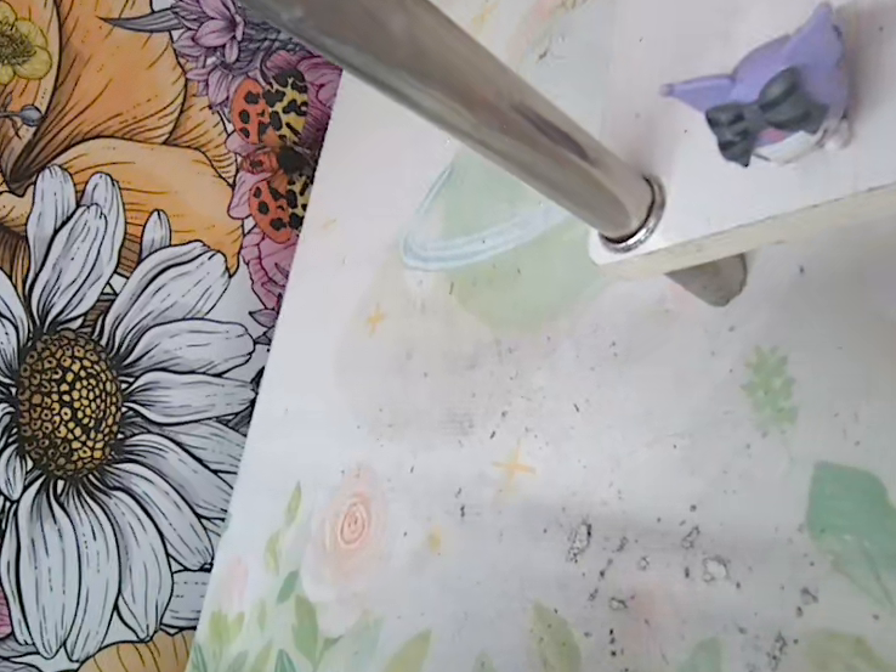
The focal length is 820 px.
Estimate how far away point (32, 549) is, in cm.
60.1
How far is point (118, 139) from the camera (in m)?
0.657
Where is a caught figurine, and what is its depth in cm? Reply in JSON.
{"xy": [773, 108], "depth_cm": 23.3}
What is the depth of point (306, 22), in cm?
23.0
